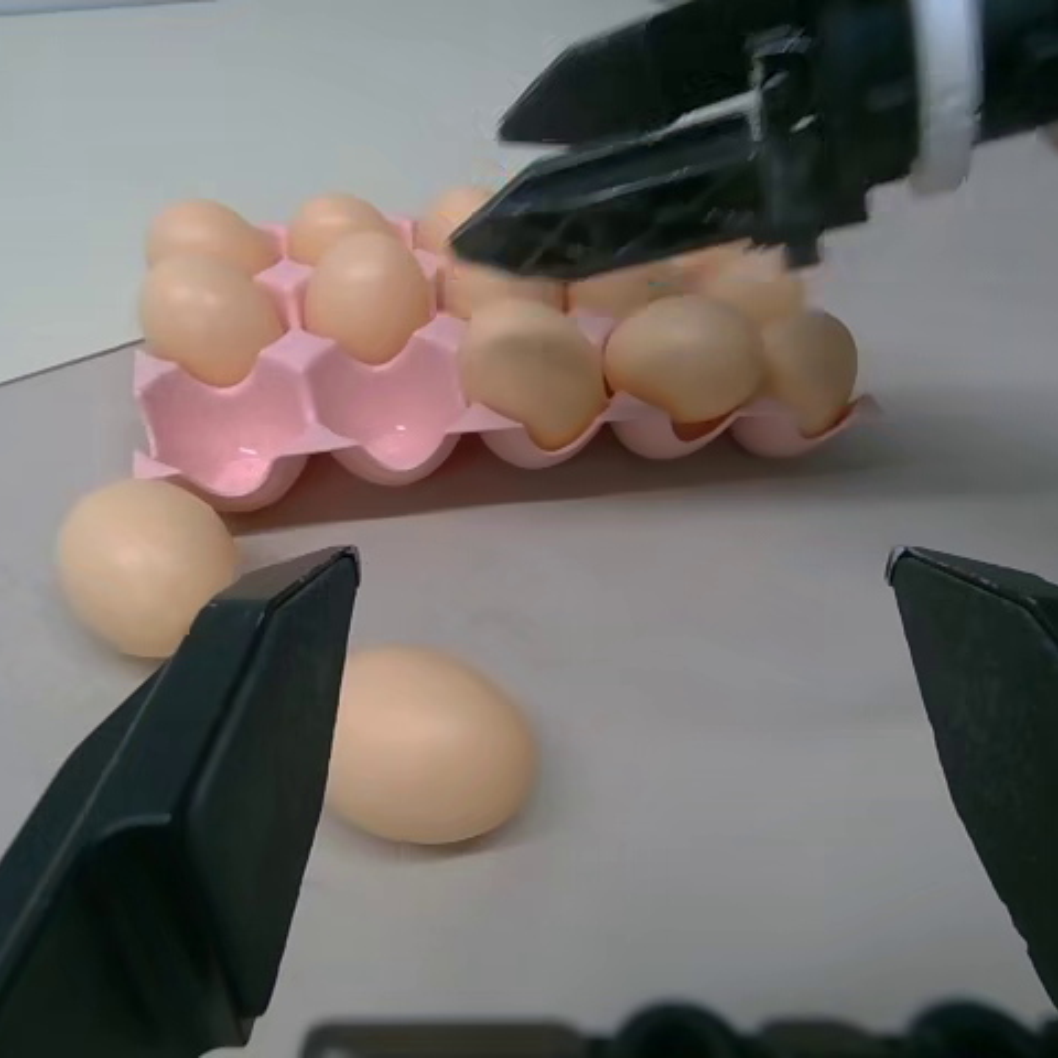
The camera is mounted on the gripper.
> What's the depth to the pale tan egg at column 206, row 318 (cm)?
25.8
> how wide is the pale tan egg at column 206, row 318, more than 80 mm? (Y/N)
N
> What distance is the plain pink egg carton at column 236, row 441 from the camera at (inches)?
10.1
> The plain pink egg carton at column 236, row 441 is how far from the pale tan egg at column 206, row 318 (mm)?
39
